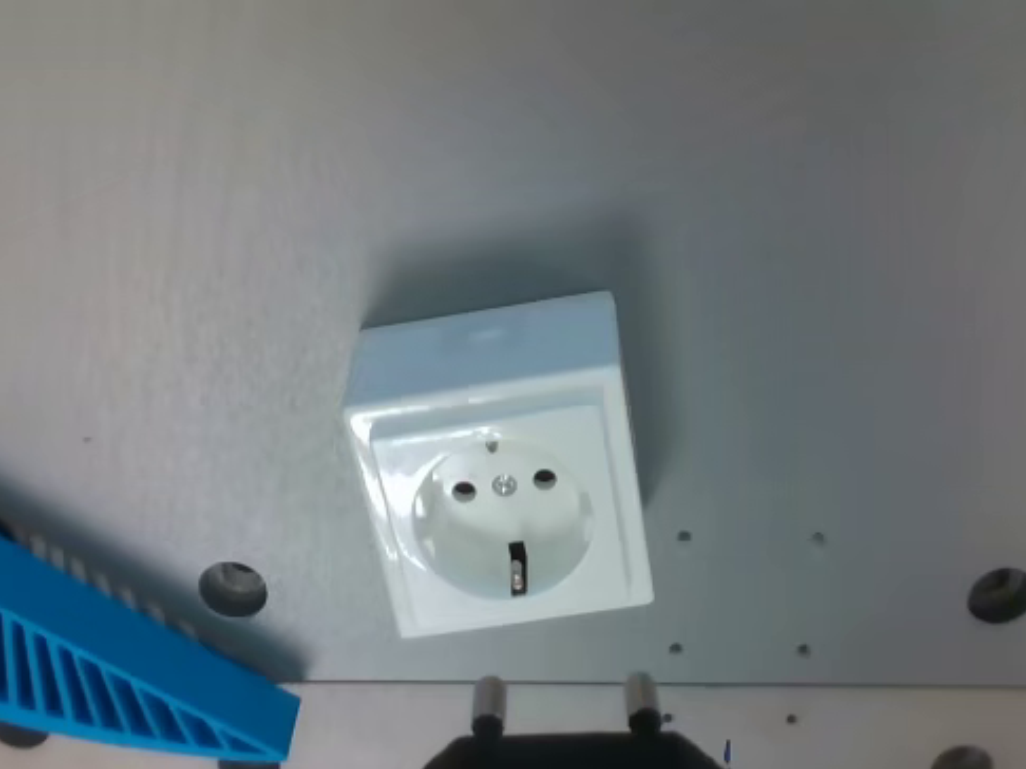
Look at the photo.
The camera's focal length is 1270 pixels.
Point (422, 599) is 2 in above the table.
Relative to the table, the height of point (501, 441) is 2 in.
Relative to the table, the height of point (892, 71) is 0 in.
